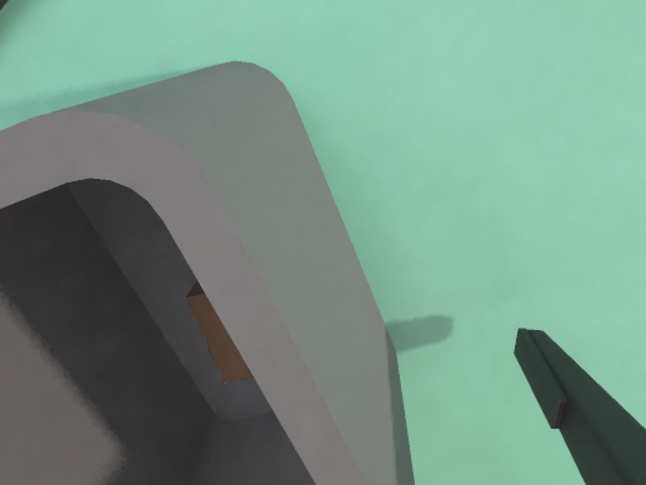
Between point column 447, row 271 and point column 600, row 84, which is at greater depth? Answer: It would be point column 447, row 271.
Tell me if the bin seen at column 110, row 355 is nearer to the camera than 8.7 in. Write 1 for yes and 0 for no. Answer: 1
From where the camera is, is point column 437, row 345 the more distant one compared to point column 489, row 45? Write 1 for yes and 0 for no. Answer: 1
